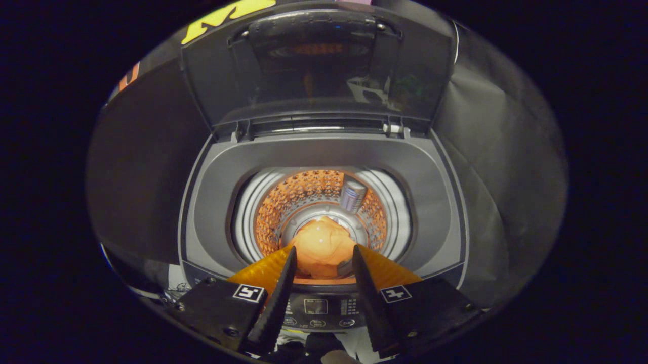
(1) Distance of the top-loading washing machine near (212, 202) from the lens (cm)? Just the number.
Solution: 18.6
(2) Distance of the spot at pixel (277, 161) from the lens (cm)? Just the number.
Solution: 24.2
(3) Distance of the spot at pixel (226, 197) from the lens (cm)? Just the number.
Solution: 21.3
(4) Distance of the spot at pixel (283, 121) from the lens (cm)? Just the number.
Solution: 20.6
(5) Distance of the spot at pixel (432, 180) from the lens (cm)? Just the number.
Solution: 18.5
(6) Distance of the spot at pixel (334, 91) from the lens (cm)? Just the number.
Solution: 17.2
